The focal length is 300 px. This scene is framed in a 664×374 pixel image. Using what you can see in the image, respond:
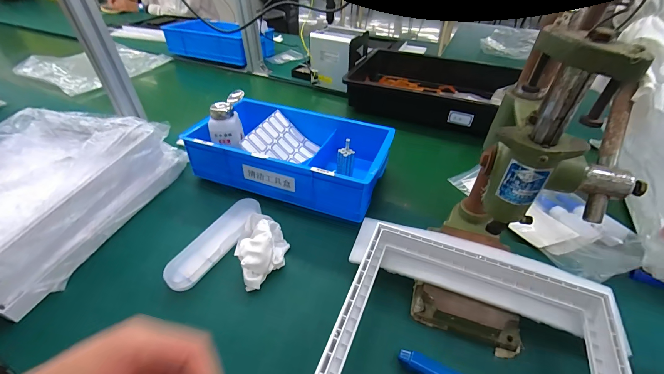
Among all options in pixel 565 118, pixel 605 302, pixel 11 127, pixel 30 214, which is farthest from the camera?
pixel 11 127

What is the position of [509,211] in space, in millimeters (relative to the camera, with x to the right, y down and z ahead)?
(184, 25, 312)

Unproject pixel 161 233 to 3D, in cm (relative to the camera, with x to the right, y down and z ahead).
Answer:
(-27.3, 7.4, 48.2)

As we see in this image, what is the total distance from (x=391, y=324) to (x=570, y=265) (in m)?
0.27

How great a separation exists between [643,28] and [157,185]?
26.57 inches

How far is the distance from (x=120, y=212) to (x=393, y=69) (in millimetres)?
808

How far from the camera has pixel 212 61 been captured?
1072 millimetres

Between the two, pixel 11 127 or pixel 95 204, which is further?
pixel 11 127

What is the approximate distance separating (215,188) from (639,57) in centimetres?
57.7

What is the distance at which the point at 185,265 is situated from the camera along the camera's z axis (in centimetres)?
43.3

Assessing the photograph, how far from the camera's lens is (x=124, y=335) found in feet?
0.64

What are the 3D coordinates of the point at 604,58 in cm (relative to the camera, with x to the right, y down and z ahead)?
(17.8, -8.4, 19.6)

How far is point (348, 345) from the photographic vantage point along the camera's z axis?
0.32 metres

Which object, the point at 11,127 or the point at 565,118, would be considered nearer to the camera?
the point at 565,118

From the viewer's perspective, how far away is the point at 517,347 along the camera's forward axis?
14.00 inches

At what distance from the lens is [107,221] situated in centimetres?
47.5

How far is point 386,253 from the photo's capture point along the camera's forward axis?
0.41m

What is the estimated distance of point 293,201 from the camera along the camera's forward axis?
521mm

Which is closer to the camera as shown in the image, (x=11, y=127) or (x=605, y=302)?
(x=605, y=302)

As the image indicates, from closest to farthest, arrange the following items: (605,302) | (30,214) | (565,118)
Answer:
(565,118)
(605,302)
(30,214)

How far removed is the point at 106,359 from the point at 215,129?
0.41 metres

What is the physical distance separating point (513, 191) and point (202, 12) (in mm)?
1969

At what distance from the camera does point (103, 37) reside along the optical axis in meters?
0.57
